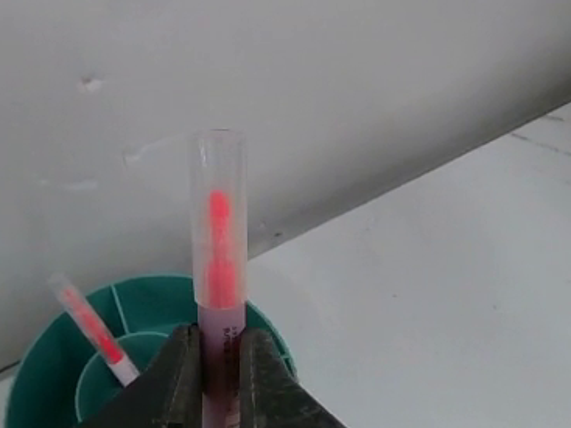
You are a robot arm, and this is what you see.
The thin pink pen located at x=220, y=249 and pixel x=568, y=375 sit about 34.5 centimetres from each other.
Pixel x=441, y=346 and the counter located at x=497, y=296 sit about 5.7 centimetres from each other.
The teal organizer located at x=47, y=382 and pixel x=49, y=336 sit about 2.4 centimetres from each other.
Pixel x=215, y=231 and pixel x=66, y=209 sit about 24.7 centimetres from each other.
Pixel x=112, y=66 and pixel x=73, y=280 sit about 16.5 centimetres from each other.
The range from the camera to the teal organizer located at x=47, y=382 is 30.9 centimetres.
